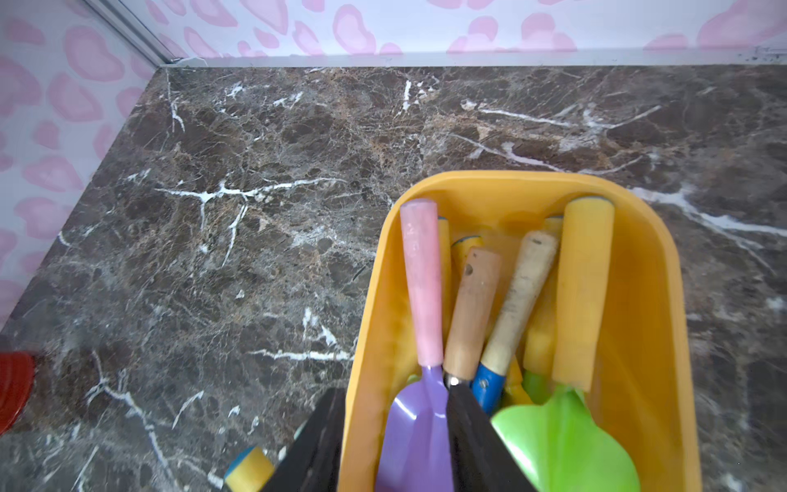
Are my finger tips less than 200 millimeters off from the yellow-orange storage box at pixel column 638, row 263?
Yep.

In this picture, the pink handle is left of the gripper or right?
Right.

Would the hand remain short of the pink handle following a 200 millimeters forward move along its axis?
Nope.

